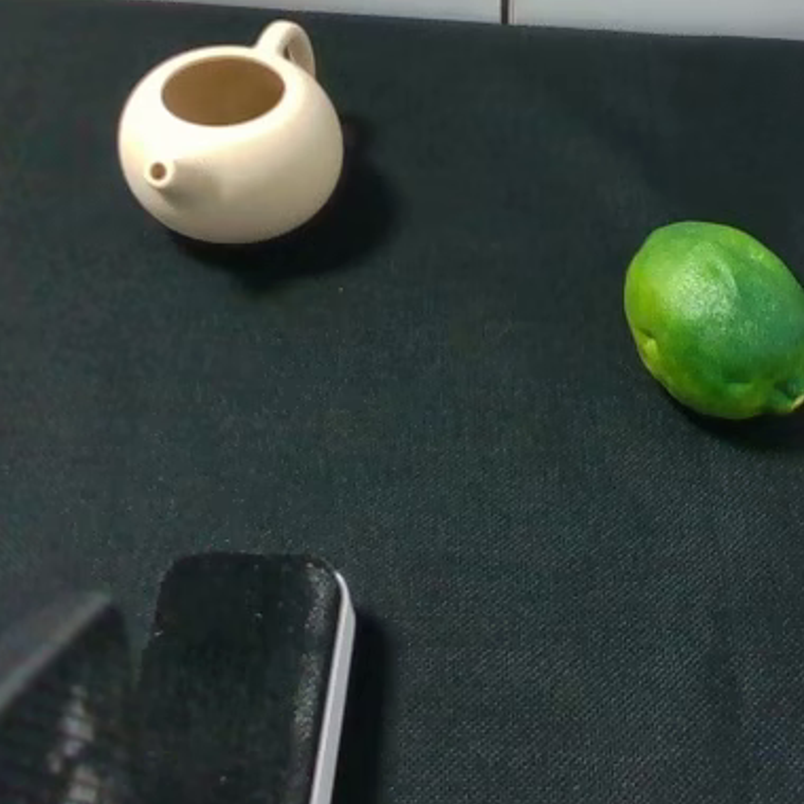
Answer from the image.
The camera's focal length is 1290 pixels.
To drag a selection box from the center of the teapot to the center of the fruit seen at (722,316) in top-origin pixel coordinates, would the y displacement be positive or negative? positive
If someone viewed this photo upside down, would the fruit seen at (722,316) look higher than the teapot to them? yes
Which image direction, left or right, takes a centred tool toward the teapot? left
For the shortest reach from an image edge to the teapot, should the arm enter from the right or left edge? left
